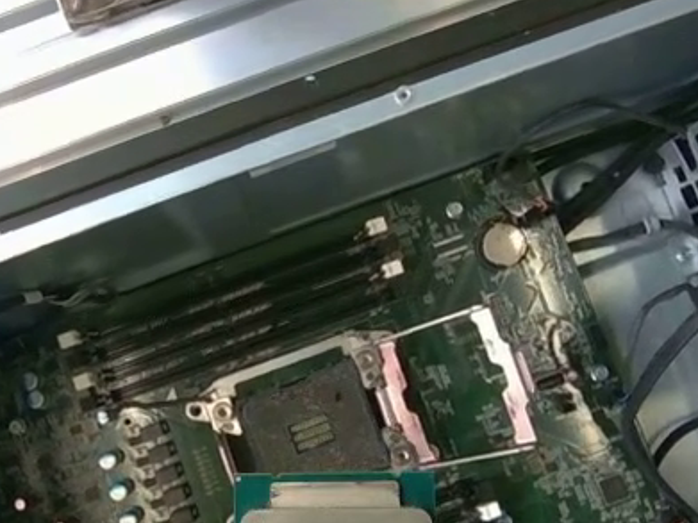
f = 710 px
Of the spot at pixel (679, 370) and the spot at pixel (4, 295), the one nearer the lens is the spot at pixel (4, 295).
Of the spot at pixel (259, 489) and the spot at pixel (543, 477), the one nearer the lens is the spot at pixel (259, 489).
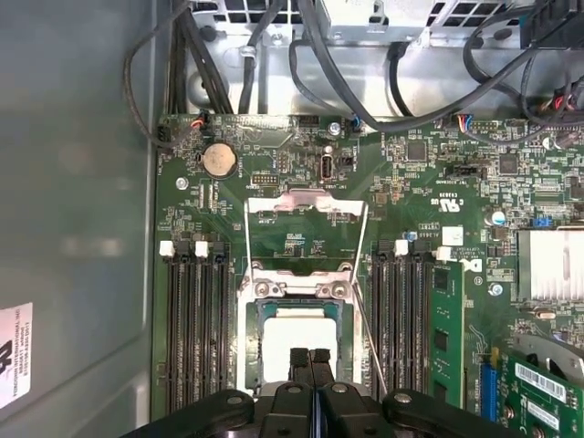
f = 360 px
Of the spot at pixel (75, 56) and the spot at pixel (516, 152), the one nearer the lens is the spot at pixel (75, 56).
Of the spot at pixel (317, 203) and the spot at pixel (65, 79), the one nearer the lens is the spot at pixel (65, 79).
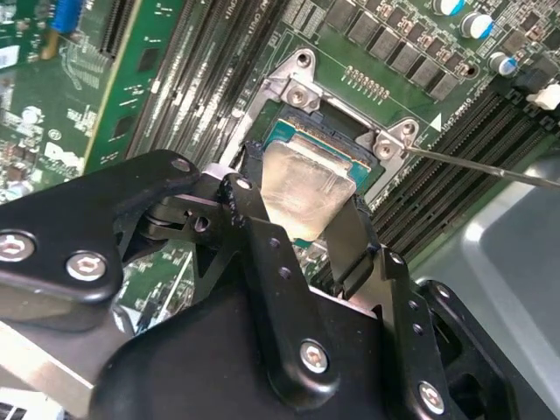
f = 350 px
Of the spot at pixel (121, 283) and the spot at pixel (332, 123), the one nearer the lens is the spot at pixel (121, 283).
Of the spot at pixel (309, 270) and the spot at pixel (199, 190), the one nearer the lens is the spot at pixel (199, 190).
